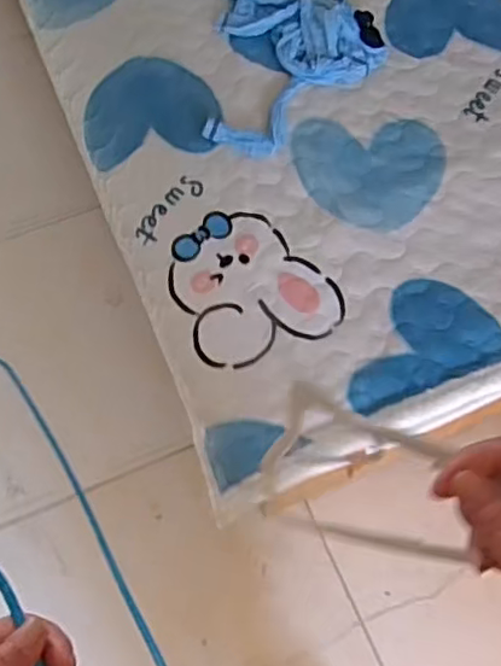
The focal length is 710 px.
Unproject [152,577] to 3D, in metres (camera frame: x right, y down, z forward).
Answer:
(-0.175, 0.435, 1.305)

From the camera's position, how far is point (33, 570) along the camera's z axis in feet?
4.184

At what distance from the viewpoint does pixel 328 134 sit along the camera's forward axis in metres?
1.165

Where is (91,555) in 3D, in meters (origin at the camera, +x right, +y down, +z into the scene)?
(-0.284, 0.395, 1.298)

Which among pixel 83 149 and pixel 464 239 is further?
pixel 83 149

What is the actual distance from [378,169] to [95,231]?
630 mm

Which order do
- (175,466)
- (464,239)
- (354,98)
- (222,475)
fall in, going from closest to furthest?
(222,475)
(464,239)
(354,98)
(175,466)

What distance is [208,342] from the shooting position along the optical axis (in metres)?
1.010

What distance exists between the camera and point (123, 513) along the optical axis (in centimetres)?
133.4

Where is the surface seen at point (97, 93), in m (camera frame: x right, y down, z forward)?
(-0.261, -0.408, 1.188)

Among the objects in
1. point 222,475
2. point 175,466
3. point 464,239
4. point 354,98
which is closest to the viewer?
point 222,475

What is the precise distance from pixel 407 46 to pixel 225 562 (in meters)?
0.974

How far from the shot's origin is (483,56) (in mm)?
1241

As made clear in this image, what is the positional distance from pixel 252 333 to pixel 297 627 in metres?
0.579

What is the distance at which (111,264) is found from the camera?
1.482 metres

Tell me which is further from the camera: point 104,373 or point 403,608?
point 104,373

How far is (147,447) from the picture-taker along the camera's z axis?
1.364 meters

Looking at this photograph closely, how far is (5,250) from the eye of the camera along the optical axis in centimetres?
155.6

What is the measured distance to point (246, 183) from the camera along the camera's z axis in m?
1.119

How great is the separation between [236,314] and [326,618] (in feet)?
1.975

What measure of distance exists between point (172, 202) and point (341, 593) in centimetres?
74.1

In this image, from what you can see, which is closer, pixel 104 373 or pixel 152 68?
pixel 152 68

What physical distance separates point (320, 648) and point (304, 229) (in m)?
0.724
